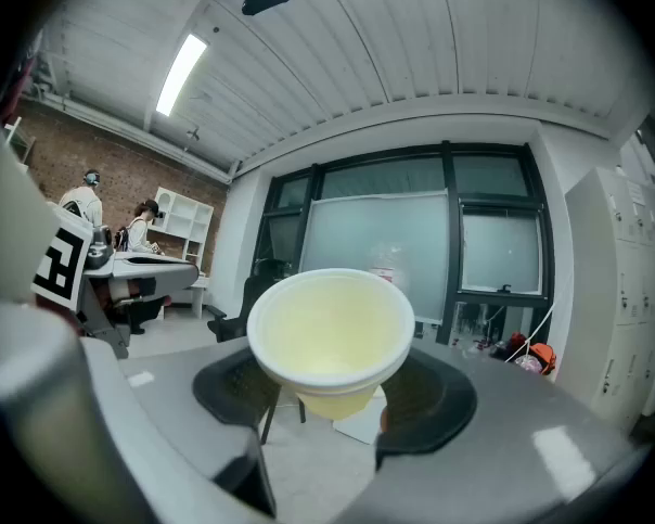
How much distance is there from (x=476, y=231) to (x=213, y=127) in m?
3.395

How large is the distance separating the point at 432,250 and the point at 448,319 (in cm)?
60.4

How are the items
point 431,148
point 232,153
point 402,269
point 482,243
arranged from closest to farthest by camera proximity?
point 402,269 < point 482,243 < point 431,148 < point 232,153

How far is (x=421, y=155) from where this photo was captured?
1.413m

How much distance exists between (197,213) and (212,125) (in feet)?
4.764

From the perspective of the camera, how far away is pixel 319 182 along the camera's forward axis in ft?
6.841

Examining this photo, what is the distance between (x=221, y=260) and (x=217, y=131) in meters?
2.044

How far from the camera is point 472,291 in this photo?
3.395 ft

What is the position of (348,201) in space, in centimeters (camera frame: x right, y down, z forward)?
(23.9, -69.0, 177.4)

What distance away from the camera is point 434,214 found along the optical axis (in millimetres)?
1293

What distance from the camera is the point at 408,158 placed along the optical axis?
151.2 centimetres

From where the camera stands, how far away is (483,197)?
3.244 feet

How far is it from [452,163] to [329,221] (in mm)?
1433

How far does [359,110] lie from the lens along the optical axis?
1332 millimetres

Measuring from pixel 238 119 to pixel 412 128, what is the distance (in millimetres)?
2097

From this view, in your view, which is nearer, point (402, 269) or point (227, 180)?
point (402, 269)

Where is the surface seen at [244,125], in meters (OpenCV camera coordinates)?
(-1.129, -1.801, 1.646)

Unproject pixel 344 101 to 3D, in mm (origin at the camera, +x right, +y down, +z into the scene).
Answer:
(159, -1653, 1250)

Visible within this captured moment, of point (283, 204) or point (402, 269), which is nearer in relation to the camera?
point (402, 269)

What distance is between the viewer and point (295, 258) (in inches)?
77.89

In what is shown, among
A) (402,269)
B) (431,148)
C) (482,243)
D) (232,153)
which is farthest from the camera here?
(232,153)

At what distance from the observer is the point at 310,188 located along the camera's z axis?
199.4 cm
